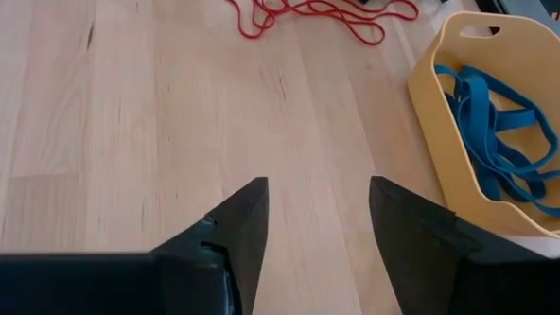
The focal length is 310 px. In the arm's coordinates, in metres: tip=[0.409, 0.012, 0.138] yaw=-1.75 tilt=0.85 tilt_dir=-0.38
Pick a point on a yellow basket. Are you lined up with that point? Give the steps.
Yellow basket: at (521, 55)
Going straight down, the gripper lands at: (258, 249)
Error right in the picture ≈ 0.264 m
Error up in the picture ≈ 0.197 m
Picture right, in the arm's axes = (cos(yaw), sin(yaw)) = (cos(-1.75), sin(-1.75)) = (-0.178, -0.984)
Picture up, in the arm's axes = (-sin(yaw), cos(yaw)) = (0.984, -0.178)
Move = error right × picture right + error up × picture up = 0.264 × (-0.178, -0.984) + 0.197 × (0.984, -0.178) = (0.147, -0.295) m
Goal = tip + move = (0.409, 0.012) + (0.147, -0.295) = (0.556, -0.283) m
Length of the move = √(0.147² + (-0.295)²) = 0.330 m
Lined up (within 0.02 m)? 0.330 ≥ 0.02, so no
